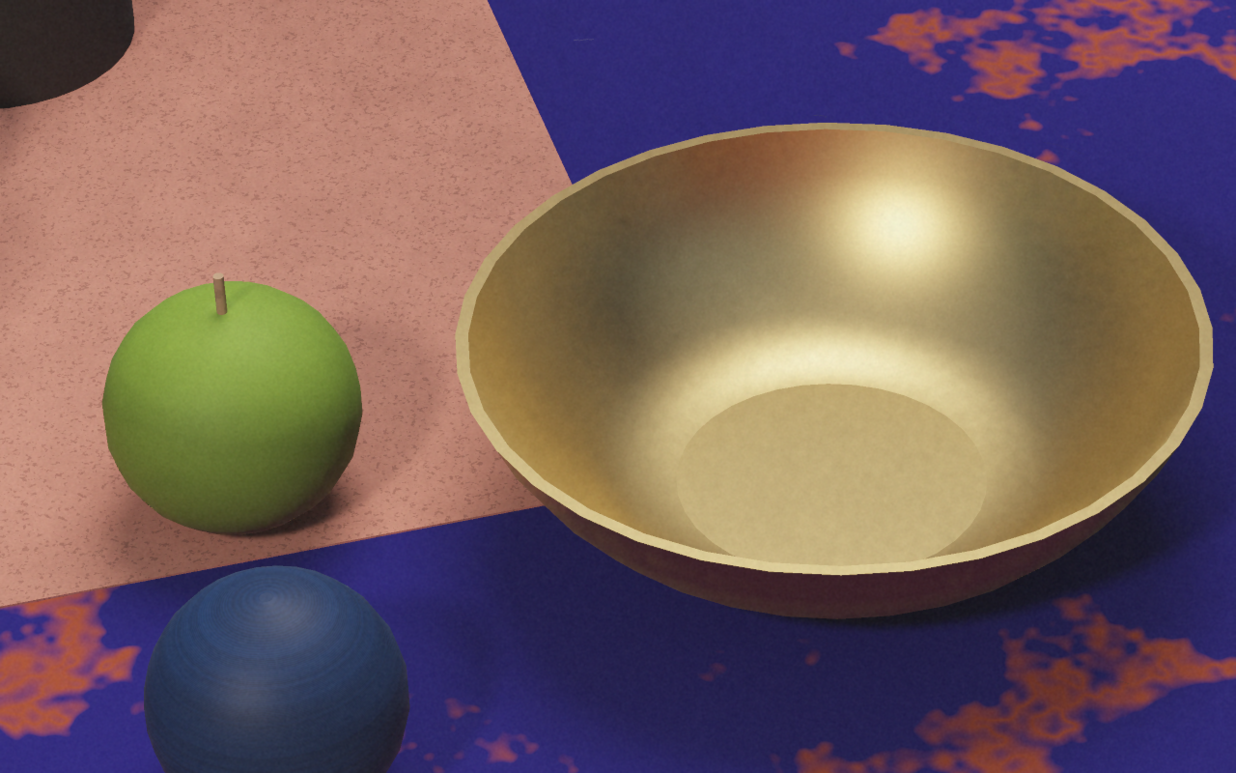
Can you tell how far the surface at column 408, row 198 is from the camera in inches? Roughly is fine.
Answer:
40
How far back from the lens is the bowl at column 834, row 364 in inches? Roughly is fine.
Answer:
37
Please tell me whether the surface at column 804, row 608 or the surface at column 1203, row 187 is farther from the camera.
Answer:
surface at column 1203, row 187
Is the surface at column 46, row 92 set back farther from the camera than the ball at column 276, row 679? (Y/N)
Answer:
Y
How far back from the lens is the surface at column 419, row 604 in inches? Roughly is fine.
Answer:
35
Q: distance between the ball at column 276, row 679 and the bowl at column 834, row 364 in inches? Roughly is fine.
Answer:
8
Checking: how far is the surface at column 336, row 718 from my camera right now in inches? Roughly is fine.
Answer:
32
Next, the distance between the surface at column 804, row 608 and the surface at column 319, row 440. Answer in inches. Roughly is fine.
Answer:
5
